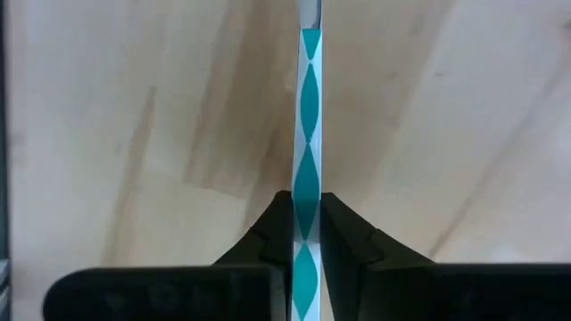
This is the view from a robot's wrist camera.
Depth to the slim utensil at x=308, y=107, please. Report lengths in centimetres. 9.4
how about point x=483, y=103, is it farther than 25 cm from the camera no
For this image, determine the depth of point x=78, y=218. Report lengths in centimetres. 12.1
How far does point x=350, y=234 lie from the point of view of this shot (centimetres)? 7.3
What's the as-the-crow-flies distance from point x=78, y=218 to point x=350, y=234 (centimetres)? 11.5
